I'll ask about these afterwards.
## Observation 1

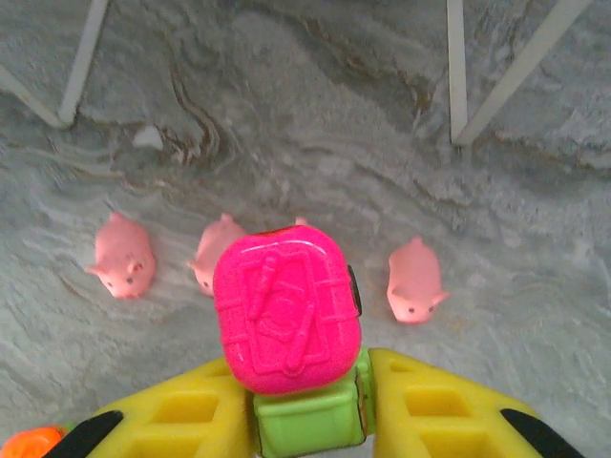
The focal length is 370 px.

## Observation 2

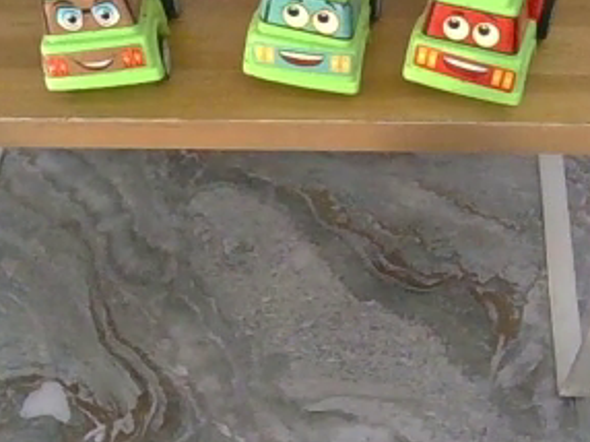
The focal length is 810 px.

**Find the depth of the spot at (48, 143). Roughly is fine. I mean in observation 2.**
218 millimetres.

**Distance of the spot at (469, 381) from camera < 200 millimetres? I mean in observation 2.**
No.

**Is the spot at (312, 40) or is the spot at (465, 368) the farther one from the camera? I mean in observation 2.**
The spot at (465, 368).

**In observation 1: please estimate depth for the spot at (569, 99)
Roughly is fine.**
272 millimetres.

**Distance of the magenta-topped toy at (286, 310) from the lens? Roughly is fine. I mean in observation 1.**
68 millimetres.

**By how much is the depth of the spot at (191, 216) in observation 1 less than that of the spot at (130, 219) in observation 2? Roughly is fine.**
148 millimetres.

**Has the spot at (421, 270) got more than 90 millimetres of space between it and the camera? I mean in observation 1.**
Yes.

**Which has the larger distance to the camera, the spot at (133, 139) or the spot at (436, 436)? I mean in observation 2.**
The spot at (436, 436).

